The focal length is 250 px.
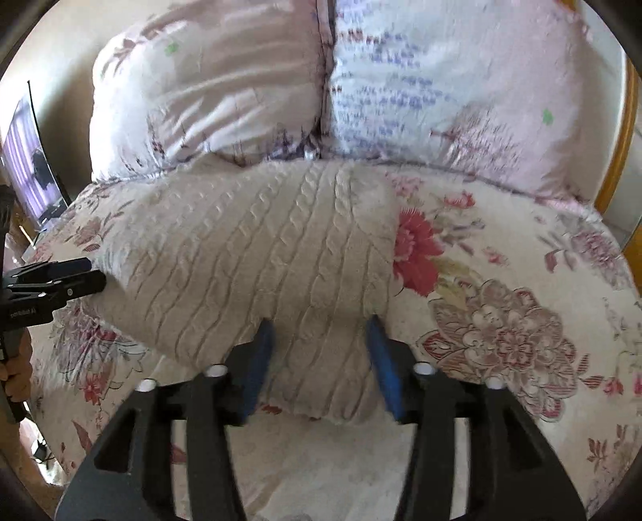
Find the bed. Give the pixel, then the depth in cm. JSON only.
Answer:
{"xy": [502, 281], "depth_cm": 16.8}

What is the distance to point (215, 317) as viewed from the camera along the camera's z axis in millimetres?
113

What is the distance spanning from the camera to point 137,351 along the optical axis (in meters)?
0.14

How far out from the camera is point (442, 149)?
10.47 inches

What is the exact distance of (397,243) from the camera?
0.649 feet

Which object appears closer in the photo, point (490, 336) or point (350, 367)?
point (350, 367)

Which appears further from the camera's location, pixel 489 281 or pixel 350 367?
pixel 489 281

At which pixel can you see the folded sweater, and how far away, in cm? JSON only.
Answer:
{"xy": [257, 257], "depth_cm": 13.1}

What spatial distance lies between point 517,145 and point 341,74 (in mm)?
244

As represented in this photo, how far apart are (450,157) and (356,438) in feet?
1.06

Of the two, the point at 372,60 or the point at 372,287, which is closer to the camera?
the point at 372,287

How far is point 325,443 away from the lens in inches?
4.12

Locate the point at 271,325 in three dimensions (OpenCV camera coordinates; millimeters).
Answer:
(-22, 27, 107)

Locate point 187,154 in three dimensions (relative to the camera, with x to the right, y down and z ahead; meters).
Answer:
(-0.206, -0.170, 0.315)

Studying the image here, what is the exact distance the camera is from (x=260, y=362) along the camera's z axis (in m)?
0.09

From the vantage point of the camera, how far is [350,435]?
0.11m

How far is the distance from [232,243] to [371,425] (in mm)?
127

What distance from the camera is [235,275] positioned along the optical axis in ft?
0.41

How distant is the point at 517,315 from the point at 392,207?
0.431ft
